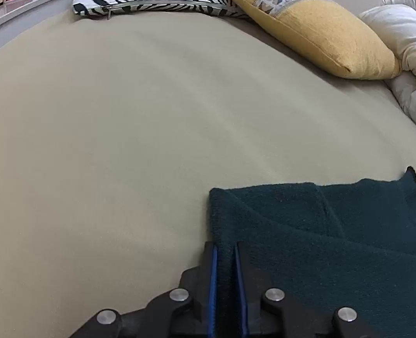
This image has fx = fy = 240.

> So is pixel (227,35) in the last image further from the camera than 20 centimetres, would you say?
yes
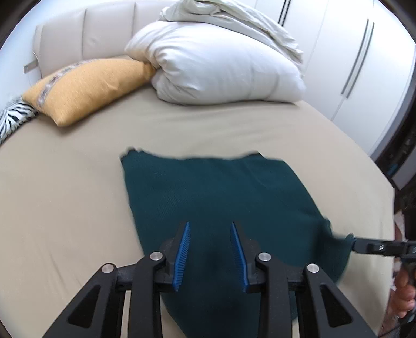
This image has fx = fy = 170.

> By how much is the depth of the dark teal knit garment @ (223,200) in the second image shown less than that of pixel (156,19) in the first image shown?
14.7 centimetres
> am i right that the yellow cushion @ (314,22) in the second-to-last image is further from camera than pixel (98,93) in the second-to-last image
yes
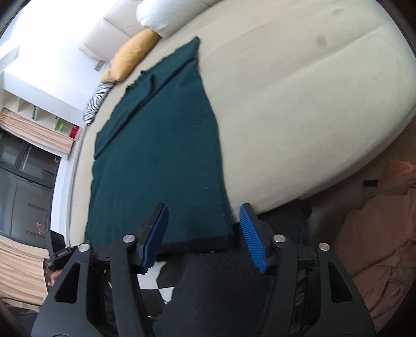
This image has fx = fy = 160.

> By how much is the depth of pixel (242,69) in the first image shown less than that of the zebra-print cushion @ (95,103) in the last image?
62.3 centimetres
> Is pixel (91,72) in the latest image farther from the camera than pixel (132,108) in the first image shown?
yes
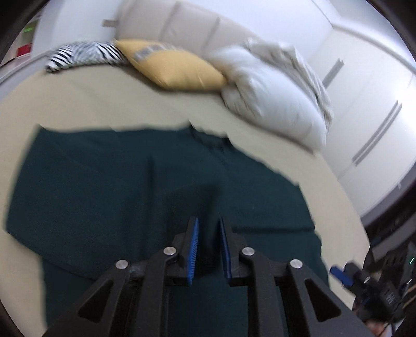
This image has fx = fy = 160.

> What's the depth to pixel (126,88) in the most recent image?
32.3 centimetres
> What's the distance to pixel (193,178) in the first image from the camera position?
14.5 centimetres
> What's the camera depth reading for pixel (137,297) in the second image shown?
4.6 centimetres
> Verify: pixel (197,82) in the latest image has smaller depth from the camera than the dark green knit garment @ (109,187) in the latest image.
no
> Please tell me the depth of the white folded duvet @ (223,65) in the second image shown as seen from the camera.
33.4 centimetres
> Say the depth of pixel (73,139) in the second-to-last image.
215.6 centimetres
